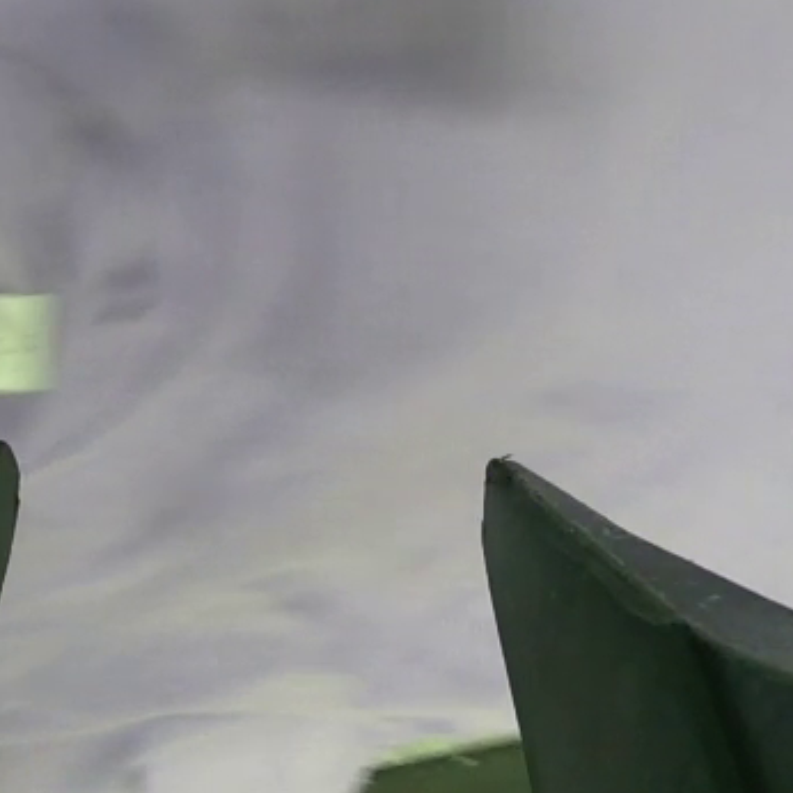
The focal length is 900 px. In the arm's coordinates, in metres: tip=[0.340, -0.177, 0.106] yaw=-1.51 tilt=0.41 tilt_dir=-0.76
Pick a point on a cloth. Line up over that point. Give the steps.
Cloth: at (636, 207)
Where the gripper would land: (149, 230)
Error right in the image ≈ 0.140 m
Error up in the image ≈ -0.009 m (as if seen from straight overhead; perspective puts the point's pixel above the landing spot)
Image right, in the arm's axes = (cos(yaw), sin(yaw)) = (cos(-1.51), sin(-1.51)) = (0.061, -0.998)
Image up, in the arm's axes = (-sin(yaw), cos(yaw)) = (0.998, 0.061)
Move = error right * image right + error up * image up = 0.140 * (0.061, -0.998) + (-0.009) * (0.998, 0.061) = (0.000, -0.140) m
Goal = tip + move = (0.340, -0.177) + (0.000, -0.140) = (0.340, -0.317) m
Distance to move = sqrt(0.000^2 + (-0.140)^2) = 0.140 m
Lined up before the move (within 0.02 m)? 0.140 >= 0.02, so no
